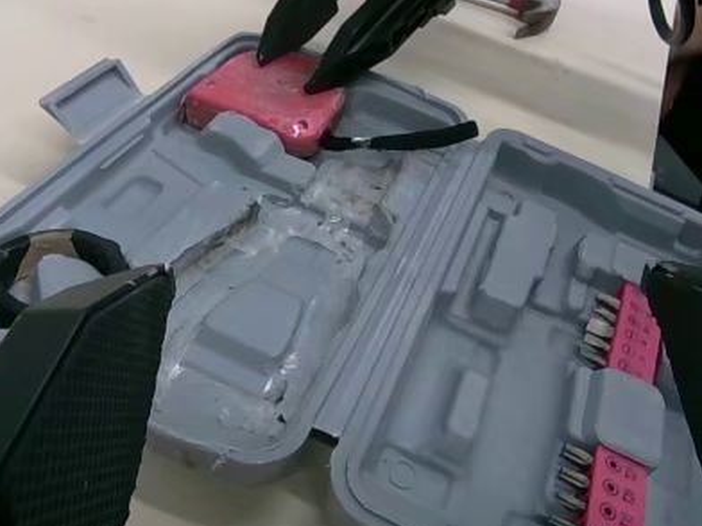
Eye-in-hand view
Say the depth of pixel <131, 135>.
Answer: 270mm.
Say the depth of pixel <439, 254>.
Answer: 255mm.
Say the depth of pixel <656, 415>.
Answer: 222mm.
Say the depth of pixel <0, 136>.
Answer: 283mm.
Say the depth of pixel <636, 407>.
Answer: 222mm.
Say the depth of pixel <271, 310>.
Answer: 237mm.
